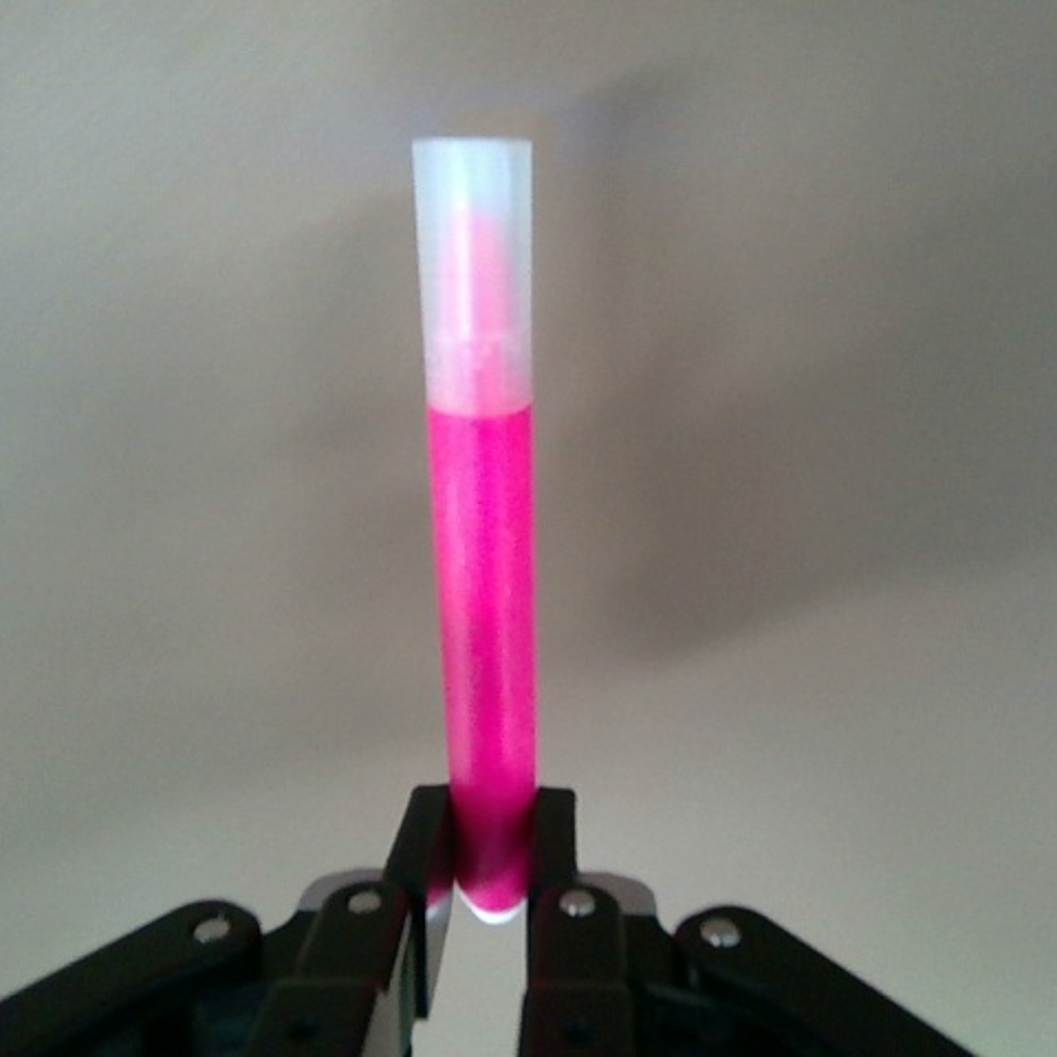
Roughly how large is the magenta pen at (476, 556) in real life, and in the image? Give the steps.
Real size ≈ 12.7 cm
Edges: (472, 139), (480, 916)
Size in the image = sqrt((480 - 472)^2 + (916 - 139)^2) = 777 px
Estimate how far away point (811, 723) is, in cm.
22.9
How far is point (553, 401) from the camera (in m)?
0.179
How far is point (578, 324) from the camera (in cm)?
17.0
